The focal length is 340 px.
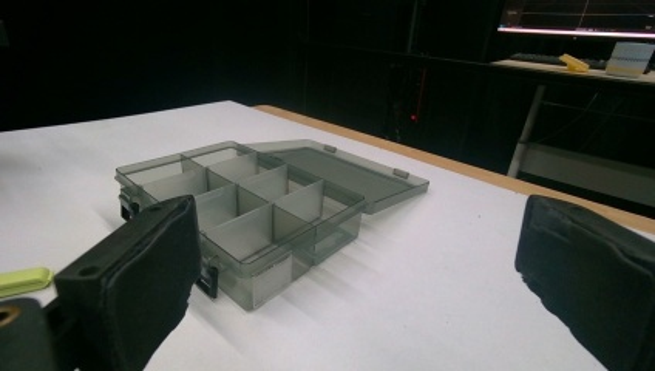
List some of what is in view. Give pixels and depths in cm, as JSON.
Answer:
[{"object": "marker", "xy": [22, 279], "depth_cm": 22.1}, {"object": "box", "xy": [255, 217], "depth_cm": 26.0}]

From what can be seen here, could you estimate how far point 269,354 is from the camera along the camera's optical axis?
19.5 centimetres

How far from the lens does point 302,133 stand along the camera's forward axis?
0.567m

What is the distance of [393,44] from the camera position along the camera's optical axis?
1579 millimetres

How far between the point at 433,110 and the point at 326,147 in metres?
1.699

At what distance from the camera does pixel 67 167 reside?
395mm

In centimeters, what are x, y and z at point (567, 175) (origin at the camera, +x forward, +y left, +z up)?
(146.0, -106.0, 4.9)

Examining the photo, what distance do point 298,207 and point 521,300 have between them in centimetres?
18.9

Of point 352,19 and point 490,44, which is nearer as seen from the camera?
point 490,44

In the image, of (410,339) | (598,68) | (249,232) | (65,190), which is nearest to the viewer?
(410,339)

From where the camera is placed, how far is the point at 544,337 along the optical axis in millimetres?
219

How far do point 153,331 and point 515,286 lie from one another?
27.1 cm

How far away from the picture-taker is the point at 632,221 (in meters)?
0.387

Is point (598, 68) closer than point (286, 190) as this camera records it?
No

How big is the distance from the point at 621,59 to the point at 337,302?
4.156 ft

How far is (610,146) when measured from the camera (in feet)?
5.008

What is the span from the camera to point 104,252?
0.061 metres

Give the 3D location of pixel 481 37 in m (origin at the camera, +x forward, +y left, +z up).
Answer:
(1.617, -0.753, 0.722)
